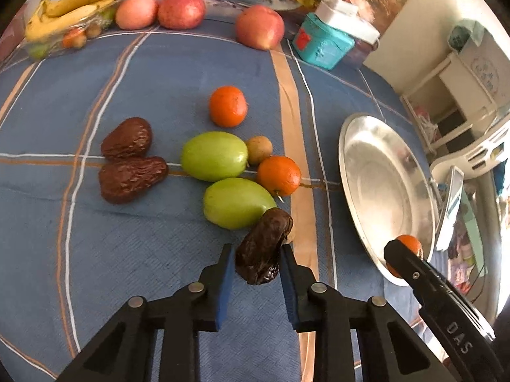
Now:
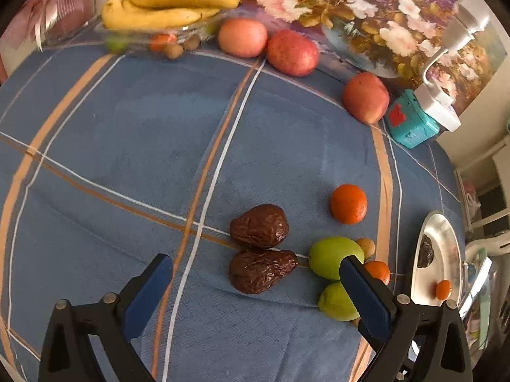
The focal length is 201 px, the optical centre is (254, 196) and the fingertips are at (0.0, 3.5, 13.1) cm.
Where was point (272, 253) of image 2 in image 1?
[135, 159]
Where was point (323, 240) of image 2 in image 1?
[192, 139]
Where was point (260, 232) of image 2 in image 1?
[120, 141]
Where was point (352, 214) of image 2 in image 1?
[226, 110]
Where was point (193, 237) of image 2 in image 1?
[79, 168]
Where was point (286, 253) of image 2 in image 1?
[151, 159]
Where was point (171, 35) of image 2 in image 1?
[75, 29]
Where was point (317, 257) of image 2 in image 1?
[189, 158]
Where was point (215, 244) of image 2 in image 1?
[97, 168]
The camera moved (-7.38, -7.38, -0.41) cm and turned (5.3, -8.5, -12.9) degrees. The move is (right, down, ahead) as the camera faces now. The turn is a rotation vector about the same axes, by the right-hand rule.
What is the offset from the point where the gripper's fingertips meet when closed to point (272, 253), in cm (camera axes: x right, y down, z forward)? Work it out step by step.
Same point in image 1: (135, 159)
Lens distortion: too large to triangulate
Depth ≈ 14.3 cm
Right of the camera = (x - centre x) * depth / focal length = (272 - 254) * 14.3 / 201 = 1.3 cm
Down from the camera = (y - centre y) * depth / focal length = (253 - 196) * 14.3 / 201 = 4.1 cm
Offset = (right, down, depth) - fingertips = (1.3, 4.1, 14.3) - (0.0, 3.5, 13.1) = (1.3, 0.6, 1.2) cm
Is that point where the fingertips would close? maybe
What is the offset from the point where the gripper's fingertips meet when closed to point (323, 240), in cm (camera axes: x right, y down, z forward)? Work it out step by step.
Same point in image 1: (192, 139)
Lens distortion: too large to triangulate
Depth ≈ 15.6 cm
Right of the camera ≈ 5.7 cm
Down from the camera ≈ 3.7 cm
Offset = (right, down, depth) - fingertips = (5.7, 3.7, 15.6) - (0.0, 3.5, 13.1) = (5.7, 0.2, 2.5) cm
Is that point where the fingertips would close? no
